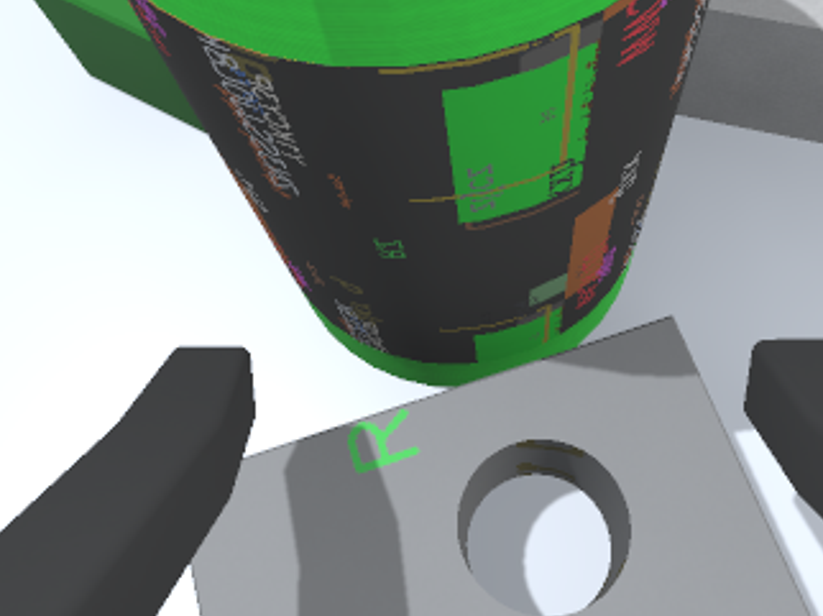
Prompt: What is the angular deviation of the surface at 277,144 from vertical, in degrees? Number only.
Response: 0

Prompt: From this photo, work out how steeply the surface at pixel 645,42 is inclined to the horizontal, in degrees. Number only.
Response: 90

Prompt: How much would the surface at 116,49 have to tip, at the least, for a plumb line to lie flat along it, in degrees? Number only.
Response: 0

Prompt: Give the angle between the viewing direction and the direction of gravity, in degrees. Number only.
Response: 21

